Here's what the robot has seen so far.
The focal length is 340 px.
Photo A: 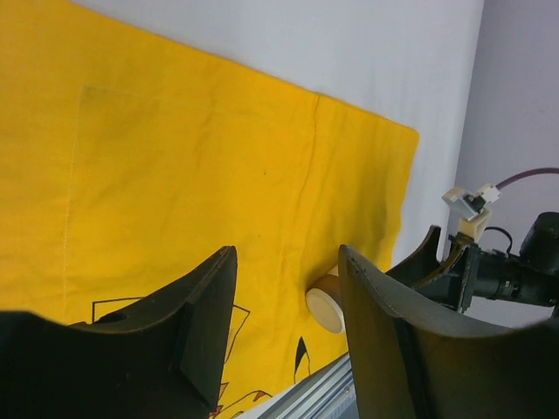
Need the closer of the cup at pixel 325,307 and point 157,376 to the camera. point 157,376
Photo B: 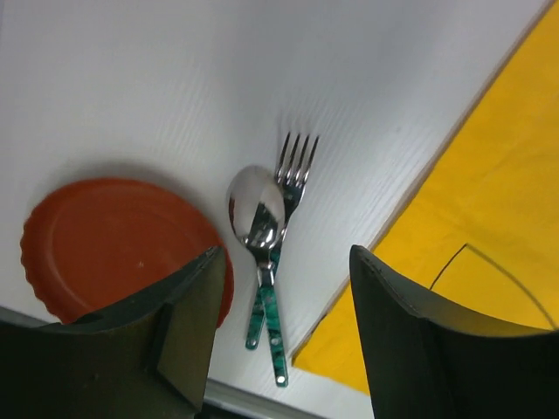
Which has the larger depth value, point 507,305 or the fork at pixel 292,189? point 507,305
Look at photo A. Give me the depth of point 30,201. roughly 21.1 cm
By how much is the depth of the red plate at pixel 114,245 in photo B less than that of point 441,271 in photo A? 10.8 cm
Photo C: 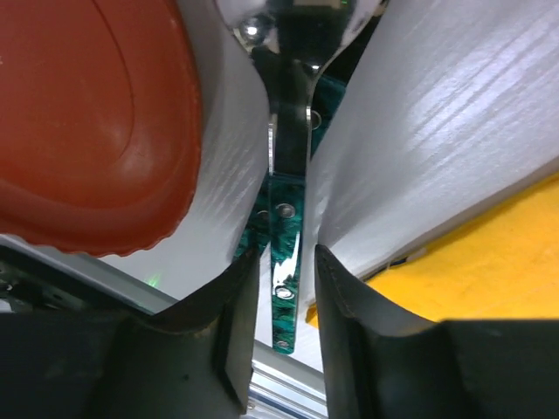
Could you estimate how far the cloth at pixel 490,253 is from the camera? roughly 12.7 cm
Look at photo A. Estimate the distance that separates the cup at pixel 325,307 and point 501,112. roughly 57.9 cm
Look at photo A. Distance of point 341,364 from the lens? roughly 58.2 cm
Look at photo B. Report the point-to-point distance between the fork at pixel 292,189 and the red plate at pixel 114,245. roughly 15.8 cm
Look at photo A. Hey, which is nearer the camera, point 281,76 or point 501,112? point 281,76
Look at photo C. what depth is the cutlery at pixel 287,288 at roughly 14.2 cm
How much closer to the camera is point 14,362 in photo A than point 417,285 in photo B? 6.3 cm
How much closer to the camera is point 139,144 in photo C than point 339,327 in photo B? 18.7 cm
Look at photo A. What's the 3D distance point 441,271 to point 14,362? roughly 42.1 cm
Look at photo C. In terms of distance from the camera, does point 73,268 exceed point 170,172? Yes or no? yes
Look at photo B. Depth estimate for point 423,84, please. roughly 22.7 cm
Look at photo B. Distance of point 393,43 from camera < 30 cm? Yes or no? yes
